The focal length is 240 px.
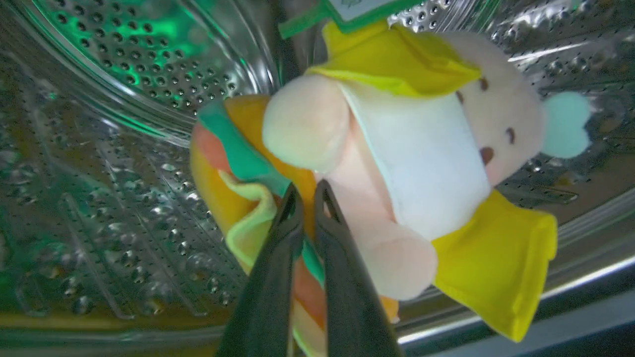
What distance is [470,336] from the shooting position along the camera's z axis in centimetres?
11.7

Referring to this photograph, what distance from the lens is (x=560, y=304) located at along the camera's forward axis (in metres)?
0.104

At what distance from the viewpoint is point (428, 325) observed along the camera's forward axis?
0.417 ft

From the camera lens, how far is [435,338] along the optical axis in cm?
12.2
